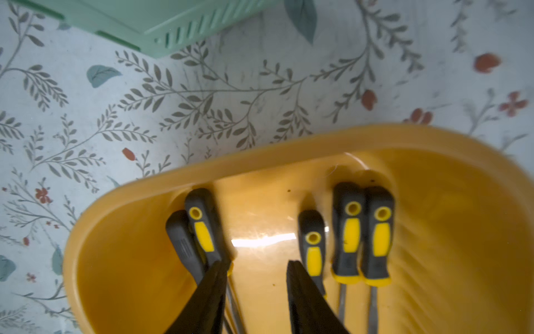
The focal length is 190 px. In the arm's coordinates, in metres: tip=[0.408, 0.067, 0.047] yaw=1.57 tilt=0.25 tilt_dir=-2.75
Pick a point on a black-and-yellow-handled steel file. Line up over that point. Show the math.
Black-and-yellow-handled steel file: pixel (312, 240)
Where the gripper would land: (265, 228)
Gap right in the image: about 0.029 m
Gap up in the image: about 0.004 m
Image right, in the arm's axes = (cos(yaw), sin(yaw)) = (cos(1.57), sin(1.57)) = (0.001, 1.000)
Image up, in the arm's axes = (-sin(yaw), cos(yaw)) = (-1.000, 0.001)
Move = gap right * image right + gap up * image up = 0.029 * (0.001, 1.000) + 0.004 * (-1.000, 0.001) = (-0.004, 0.029) m
Goal = tip + move = (0.408, 0.067) + (-0.004, 0.029) = (0.404, 0.096) m
Distance to move = sqrt((-0.004)^2 + 0.029^2) = 0.029 m
Lined up to begin with (within 0.02 m)? 0.029 >= 0.02, so no
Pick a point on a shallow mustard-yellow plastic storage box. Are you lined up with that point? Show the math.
Shallow mustard-yellow plastic storage box: pixel (460, 265)
Where the gripper would land: (265, 228)
Gap right in the image: about 0.086 m
Gap up in the image: about 0.014 m, ignoring height (the point only appears below the landing spot because of the viewpoint)
Image right, in the arm's axes = (cos(yaw), sin(yaw)) = (cos(1.57), sin(1.57)) = (0.001, 1.000)
Image up, in the arm's axes = (-sin(yaw), cos(yaw)) = (-1.000, 0.001)
Move = gap right * image right + gap up * image up = 0.086 * (0.001, 1.000) + 0.014 * (-1.000, 0.001) = (-0.014, 0.086) m
Goal = tip + move = (0.408, 0.067) + (-0.014, 0.086) = (0.394, 0.153) m
Distance to move = sqrt((-0.014)^2 + 0.086^2) = 0.087 m
Lined up (within 0.02 m)? 0.087 >= 0.02, so no
